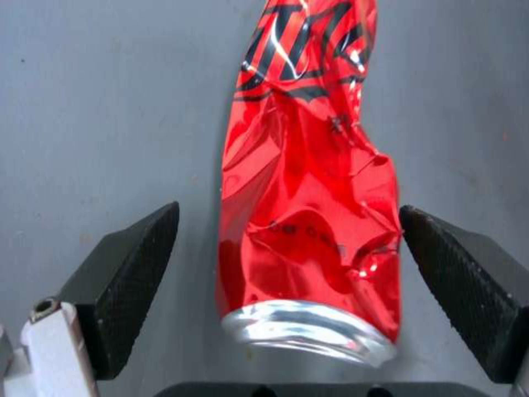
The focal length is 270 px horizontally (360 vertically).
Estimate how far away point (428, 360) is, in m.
0.115
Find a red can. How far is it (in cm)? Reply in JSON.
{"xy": [309, 229], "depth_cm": 9.0}
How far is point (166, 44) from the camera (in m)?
0.176
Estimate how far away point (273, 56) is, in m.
0.124
